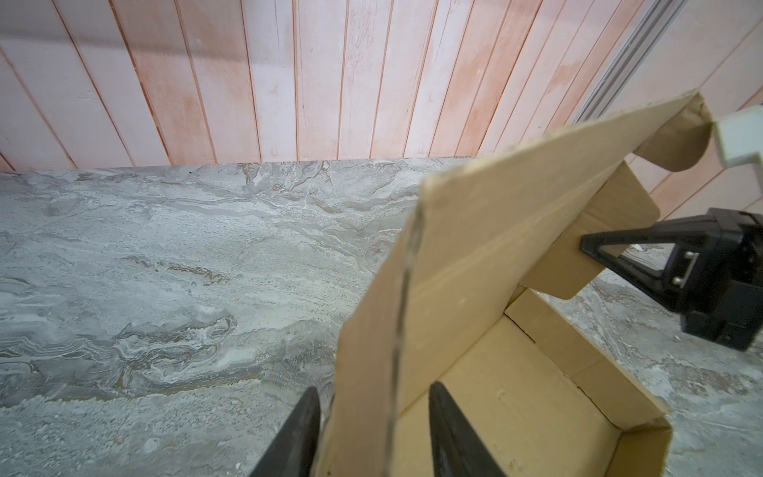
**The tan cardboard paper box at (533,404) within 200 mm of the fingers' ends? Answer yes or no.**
No

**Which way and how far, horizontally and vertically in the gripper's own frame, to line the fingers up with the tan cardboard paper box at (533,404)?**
172 mm to the right; 179 mm down

